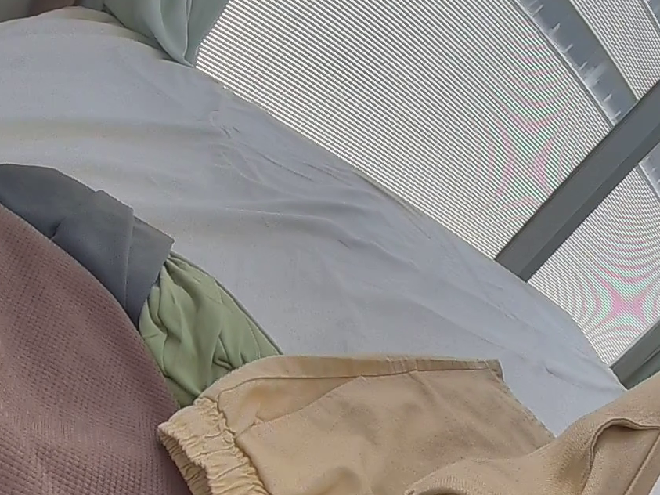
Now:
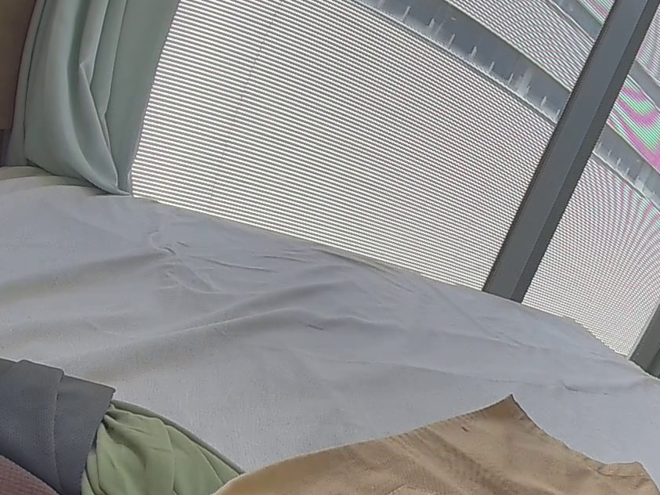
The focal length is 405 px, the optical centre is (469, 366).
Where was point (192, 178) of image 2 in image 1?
[255, 70]
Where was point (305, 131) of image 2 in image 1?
[376, 58]
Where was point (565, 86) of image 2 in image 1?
[634, 92]
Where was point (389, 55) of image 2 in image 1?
[478, 11]
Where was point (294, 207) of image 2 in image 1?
[343, 127]
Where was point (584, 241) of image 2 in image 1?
[602, 244]
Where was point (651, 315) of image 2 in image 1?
[642, 333]
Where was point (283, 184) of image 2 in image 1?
[340, 101]
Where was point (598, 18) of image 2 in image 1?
out of view
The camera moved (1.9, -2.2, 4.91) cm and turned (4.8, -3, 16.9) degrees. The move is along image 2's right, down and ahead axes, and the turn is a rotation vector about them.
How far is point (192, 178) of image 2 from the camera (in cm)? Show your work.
In image 1: (255, 70)
Lens distortion: too large to triangulate
Estimated depth ≈ 85.3 cm
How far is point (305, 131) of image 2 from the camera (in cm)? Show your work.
In image 1: (376, 58)
Lens distortion: too large to triangulate
Estimated depth ≈ 96.2 cm
